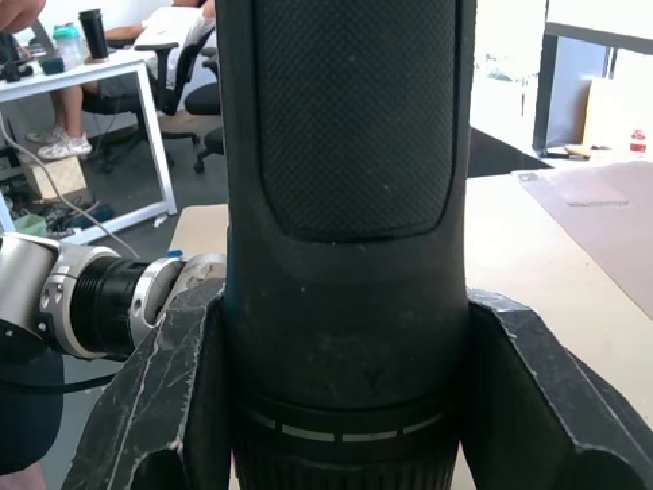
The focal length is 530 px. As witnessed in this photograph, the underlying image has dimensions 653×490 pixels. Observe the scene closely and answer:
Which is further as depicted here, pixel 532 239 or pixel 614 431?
pixel 532 239

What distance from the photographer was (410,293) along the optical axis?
0.070m

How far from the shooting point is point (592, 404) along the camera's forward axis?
0.062 m

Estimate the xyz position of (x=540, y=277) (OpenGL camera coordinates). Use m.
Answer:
(0.180, -0.027, -0.455)

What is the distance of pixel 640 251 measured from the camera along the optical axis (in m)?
0.479

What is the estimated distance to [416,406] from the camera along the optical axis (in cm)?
7.5

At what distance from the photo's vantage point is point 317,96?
0.061 m

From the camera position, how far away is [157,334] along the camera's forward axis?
72 millimetres

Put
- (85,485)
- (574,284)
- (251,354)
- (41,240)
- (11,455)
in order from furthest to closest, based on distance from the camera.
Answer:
(11,455) → (574,284) → (41,240) → (251,354) → (85,485)

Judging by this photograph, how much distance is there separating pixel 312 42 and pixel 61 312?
0.276 m

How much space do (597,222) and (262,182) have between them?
54.1cm

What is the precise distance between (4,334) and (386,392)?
291mm

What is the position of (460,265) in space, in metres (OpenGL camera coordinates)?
(0.019, -0.003, -0.075)

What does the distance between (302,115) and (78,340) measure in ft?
0.914

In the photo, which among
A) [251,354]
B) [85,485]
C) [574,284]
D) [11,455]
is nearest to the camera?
[85,485]

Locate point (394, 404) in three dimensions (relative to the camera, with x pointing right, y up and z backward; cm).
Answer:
(0.9, -2.2, -7.4)

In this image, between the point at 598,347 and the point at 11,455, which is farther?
the point at 11,455

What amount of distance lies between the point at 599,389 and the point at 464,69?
0.041 m

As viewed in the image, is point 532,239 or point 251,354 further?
point 532,239

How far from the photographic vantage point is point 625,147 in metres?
1.461

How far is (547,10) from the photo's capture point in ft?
4.451

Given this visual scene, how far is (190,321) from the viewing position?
7.3 cm
